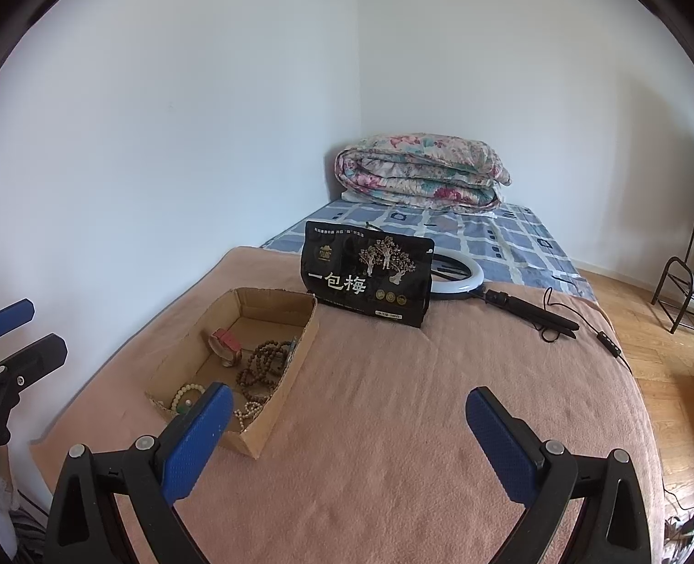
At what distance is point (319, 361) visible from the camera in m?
0.406

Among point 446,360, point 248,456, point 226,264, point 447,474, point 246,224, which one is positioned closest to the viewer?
point 447,474

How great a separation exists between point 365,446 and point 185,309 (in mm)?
457

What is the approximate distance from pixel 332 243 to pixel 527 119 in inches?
58.09

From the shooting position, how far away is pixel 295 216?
3.368 ft

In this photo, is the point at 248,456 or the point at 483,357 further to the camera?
the point at 483,357

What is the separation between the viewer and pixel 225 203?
674 mm

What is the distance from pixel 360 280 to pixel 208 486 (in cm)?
39.3

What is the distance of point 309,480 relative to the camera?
0.244 meters

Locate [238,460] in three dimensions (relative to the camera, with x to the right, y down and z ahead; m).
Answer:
(-0.127, 0.205, 0.262)

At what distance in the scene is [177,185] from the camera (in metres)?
0.515

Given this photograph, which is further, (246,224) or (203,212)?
(246,224)

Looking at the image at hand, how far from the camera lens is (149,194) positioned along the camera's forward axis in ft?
1.482

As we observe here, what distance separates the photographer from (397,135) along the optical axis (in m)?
1.085

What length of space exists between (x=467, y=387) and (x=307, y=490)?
24.9 centimetres

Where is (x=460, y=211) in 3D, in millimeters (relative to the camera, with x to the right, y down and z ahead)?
(480, -308, 1107)

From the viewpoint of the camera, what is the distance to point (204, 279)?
62.8 centimetres

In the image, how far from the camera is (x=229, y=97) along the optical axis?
22.63 inches

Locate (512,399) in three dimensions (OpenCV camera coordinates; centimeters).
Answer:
(23.2, 15.8, 31.7)

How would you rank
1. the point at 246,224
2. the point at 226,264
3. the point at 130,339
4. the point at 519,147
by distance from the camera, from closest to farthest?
the point at 130,339
the point at 226,264
the point at 246,224
the point at 519,147

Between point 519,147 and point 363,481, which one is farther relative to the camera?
point 519,147

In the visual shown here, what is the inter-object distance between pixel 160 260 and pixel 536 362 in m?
0.754

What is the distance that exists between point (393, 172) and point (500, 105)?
0.830m
